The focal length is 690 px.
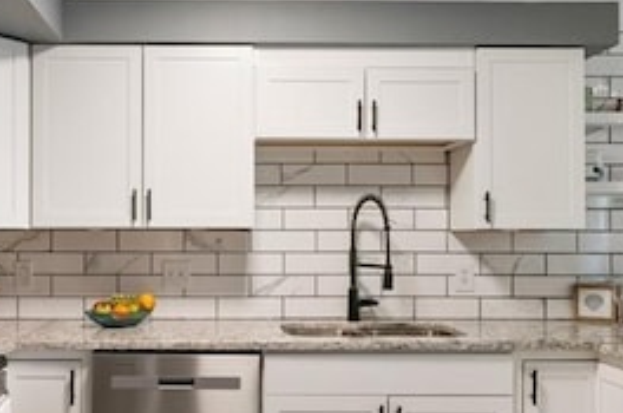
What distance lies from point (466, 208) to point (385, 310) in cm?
59

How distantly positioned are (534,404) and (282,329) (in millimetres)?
1049

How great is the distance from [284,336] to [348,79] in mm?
1137

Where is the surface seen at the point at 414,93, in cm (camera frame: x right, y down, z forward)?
(43, -48, 309)

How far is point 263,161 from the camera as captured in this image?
3265 millimetres

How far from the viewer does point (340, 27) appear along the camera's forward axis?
9.86 ft

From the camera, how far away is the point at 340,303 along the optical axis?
3275mm

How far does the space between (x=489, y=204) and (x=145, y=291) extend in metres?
1.59

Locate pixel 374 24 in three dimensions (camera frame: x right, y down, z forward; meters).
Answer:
(0.25, -0.77, 3.03)

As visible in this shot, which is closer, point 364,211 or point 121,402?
point 121,402

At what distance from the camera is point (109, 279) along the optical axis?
314 centimetres

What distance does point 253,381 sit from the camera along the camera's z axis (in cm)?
259

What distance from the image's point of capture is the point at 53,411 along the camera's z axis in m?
2.49

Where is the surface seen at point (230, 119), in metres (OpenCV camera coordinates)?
(-0.36, -0.37, 2.95)

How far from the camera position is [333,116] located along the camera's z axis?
3.03 m

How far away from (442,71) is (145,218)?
143 cm

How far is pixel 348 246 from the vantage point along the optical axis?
3289 mm

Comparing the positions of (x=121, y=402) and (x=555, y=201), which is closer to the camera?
(x=121, y=402)

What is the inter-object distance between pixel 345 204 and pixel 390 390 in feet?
3.16

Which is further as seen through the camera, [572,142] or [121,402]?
[572,142]

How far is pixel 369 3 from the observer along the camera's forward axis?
3040 mm
